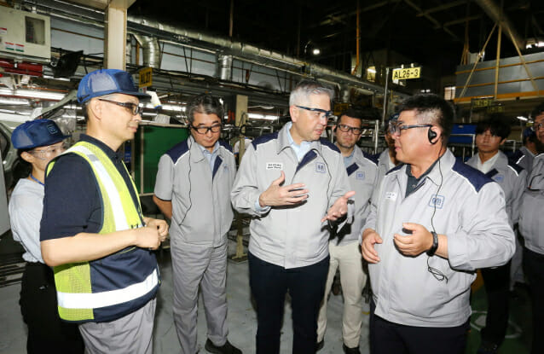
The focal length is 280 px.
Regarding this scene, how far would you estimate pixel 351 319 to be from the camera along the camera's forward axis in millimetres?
2465

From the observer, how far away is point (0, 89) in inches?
196

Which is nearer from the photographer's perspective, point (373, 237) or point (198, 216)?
point (373, 237)

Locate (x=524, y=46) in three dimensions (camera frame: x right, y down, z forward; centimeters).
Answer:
(717, -370, 787)

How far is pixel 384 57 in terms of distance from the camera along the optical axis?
12.2 meters

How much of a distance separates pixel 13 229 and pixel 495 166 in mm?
4117

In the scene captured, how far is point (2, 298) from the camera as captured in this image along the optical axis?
3262 mm

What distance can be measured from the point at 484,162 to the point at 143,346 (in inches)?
139

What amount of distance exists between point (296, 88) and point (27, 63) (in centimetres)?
331

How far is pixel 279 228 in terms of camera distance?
5.87 feet

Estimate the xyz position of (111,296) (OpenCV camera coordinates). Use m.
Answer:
(-0.68, 0.51, 1.18)

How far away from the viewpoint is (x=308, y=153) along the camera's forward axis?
1.86 meters

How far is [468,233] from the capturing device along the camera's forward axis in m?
1.29

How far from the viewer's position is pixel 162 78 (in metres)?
4.97

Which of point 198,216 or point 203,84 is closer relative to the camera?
point 198,216

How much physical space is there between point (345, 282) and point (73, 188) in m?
2.26

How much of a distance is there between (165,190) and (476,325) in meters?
3.48

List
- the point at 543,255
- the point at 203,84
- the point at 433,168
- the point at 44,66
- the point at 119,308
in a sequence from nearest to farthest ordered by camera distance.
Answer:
1. the point at 119,308
2. the point at 433,168
3. the point at 543,255
4. the point at 44,66
5. the point at 203,84

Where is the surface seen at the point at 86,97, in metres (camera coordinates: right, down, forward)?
(-0.85, -0.36, 1.28)

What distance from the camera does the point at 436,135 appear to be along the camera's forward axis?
1.40 meters

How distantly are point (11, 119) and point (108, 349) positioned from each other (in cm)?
462

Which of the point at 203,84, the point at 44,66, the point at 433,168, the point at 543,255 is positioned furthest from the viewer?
the point at 203,84

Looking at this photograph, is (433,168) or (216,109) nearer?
(433,168)
